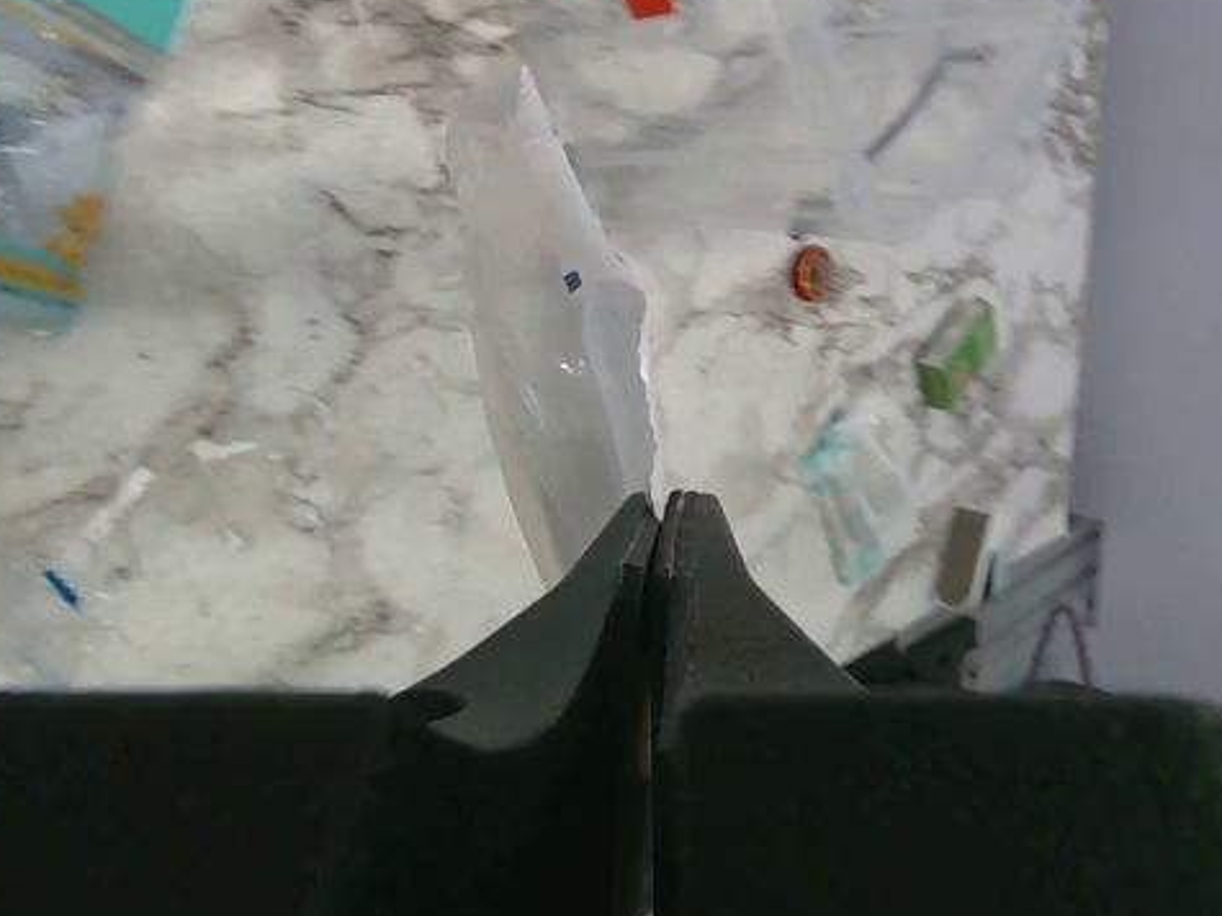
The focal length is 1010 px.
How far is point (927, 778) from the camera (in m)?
0.032
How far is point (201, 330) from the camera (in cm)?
26.7
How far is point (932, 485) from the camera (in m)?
0.592
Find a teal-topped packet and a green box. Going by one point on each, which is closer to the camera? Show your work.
Teal-topped packet: at (32, 19), depth ≈ 21.6 cm
Green box: at (953, 358), depth ≈ 55.1 cm
Comparison: 21.6 < 55.1
Closer to the camera: teal-topped packet
